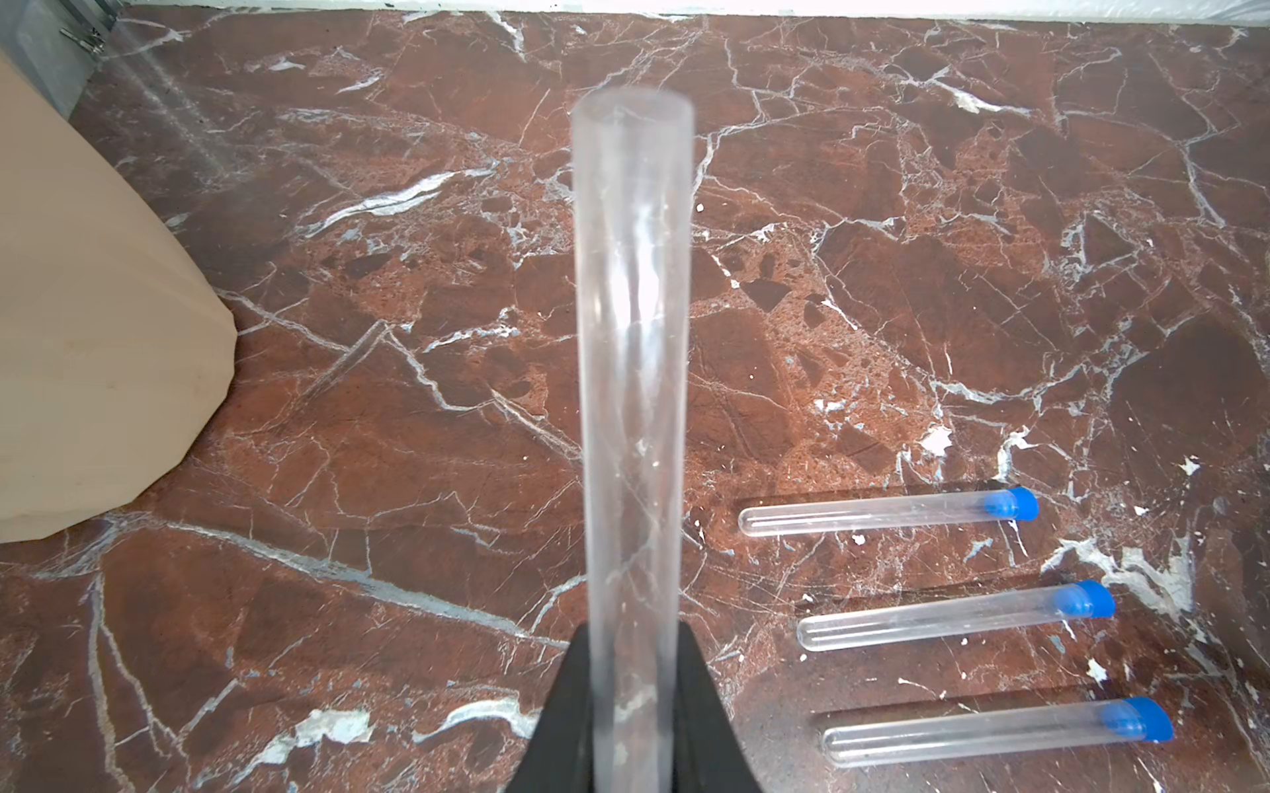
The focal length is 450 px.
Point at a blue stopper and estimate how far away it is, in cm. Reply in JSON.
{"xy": [1153, 714], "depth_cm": 20.7}
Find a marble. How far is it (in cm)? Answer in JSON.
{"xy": [981, 301], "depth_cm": 30.0}
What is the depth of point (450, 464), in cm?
23.8
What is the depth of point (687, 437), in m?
0.25
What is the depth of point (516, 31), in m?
0.36
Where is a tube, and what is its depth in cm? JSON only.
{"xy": [985, 505], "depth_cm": 23.4}
